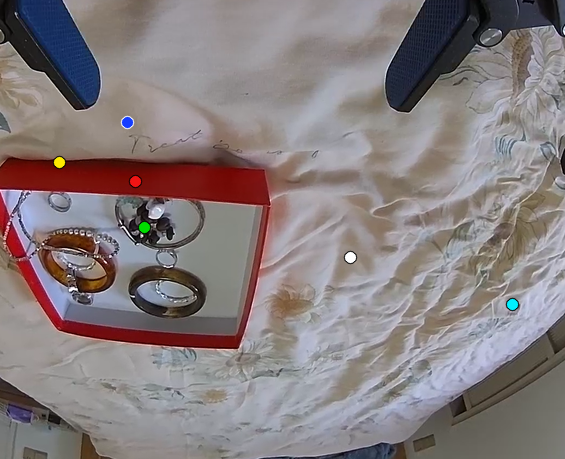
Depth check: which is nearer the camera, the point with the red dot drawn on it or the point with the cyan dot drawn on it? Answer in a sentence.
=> Of the point with the red dot drawn on it and the point with the cyan dot drawn on it, the camera is closer to the point with the red dot drawn on it.
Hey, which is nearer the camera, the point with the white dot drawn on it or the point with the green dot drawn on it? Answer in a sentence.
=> Comparing how far the point with the white dot drawn on it and the point with the green dot drawn on it are from the camera, the nearer is the point with the green dot drawn on it.
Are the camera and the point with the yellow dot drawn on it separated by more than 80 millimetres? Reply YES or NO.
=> YES
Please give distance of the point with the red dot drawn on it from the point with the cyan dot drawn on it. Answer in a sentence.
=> The Euclidean distance from the point with the red dot drawn on it to the point with the cyan dot drawn on it measures 587 millimetres.
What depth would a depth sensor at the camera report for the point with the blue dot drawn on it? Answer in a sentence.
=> Along the camera's viewing axis, the point with the blue dot drawn on it is 181 millimetres out.
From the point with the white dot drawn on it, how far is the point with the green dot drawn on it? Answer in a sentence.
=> distance from the point with the white dot drawn on it to the point with the green dot drawn on it is roughly 190 millimetres
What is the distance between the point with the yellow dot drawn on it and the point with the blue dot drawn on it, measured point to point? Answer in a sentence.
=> Straight-line distance, the point with the yellow dot drawn on it to the point with the blue dot drawn on it: 63 millimetres.
